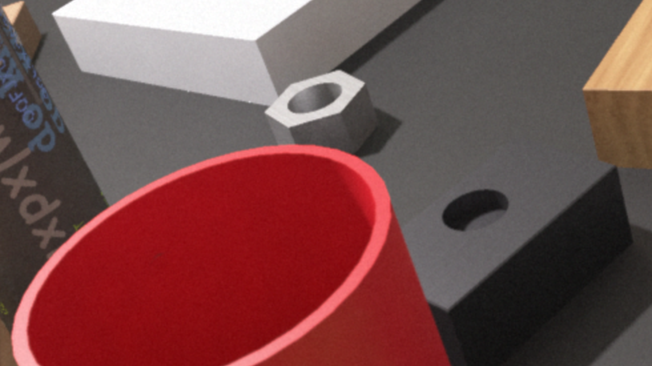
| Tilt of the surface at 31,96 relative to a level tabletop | 90° |
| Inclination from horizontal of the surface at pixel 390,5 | 90° |
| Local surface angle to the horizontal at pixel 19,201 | 90° |
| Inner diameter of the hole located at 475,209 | 21 millimetres |
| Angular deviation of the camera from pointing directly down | 60° |
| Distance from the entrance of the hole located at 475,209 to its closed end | 8 millimetres |
